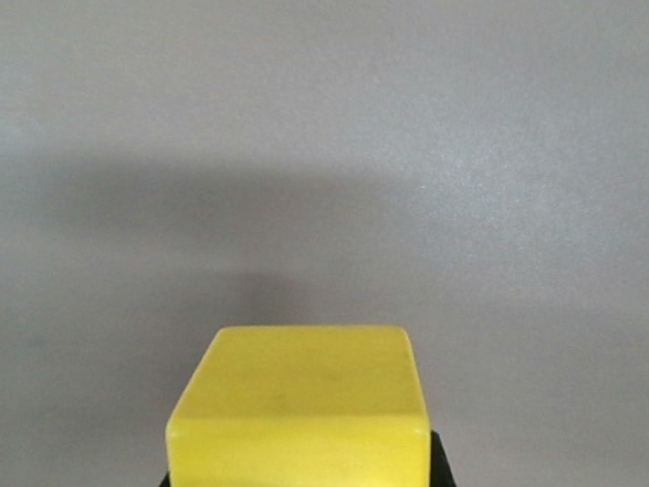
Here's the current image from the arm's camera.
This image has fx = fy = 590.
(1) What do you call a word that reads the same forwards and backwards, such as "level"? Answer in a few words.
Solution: A palindrome
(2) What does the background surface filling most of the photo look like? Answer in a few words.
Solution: A plain, smooth grey surface
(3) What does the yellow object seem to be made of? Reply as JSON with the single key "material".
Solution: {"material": "plastic"}
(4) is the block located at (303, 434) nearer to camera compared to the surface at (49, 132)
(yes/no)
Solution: Yes
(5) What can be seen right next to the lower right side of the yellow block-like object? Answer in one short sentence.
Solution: A black piece sticks out next to it.
